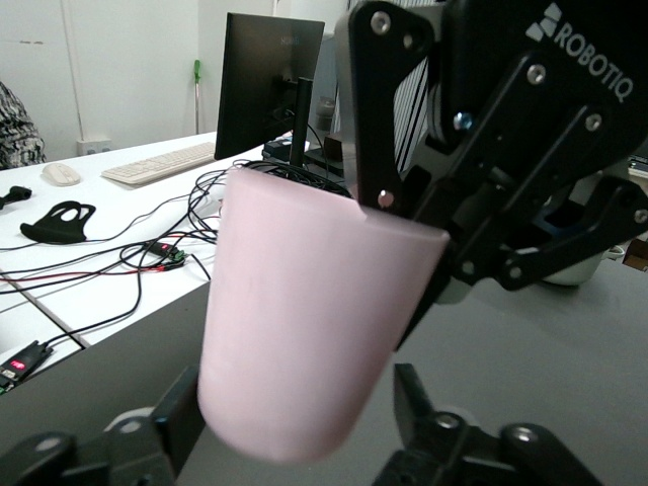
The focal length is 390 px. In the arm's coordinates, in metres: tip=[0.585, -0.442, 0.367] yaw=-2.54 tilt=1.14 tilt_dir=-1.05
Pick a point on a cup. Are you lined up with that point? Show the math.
Cup: at (320, 277)
Going straight down, the gripper lands at: (302, 395)
Offset right in the image ≈ -0.005 m, ignoring height (the point only appears right of the landing spot because of the viewpoint)
Offset up in the image ≈ -0.032 m, ignoring height (the point only appears above the landing spot because of the viewpoint)
Image right, in the arm's axes = (cos(yaw), sin(yaw)) = (cos(-2.54), sin(-2.54)) = (-0.824, -0.566)
Image up, in the arm's axes = (-sin(yaw), cos(yaw)) = (0.566, -0.824)
Move = offset right × image right + offset up × image up = -0.005 × (-0.824, -0.566) + (-0.032) × (0.566, -0.824) = (-0.014, 0.029) m
New position = tip + move = (0.585, -0.442) + (-0.014, 0.029) = (0.571, -0.413) m
Length of the move = √((-0.014)² + 0.029²) = 0.032 m
Lined up (within 0.02 m)? 0.032 ≥ 0.02, so no
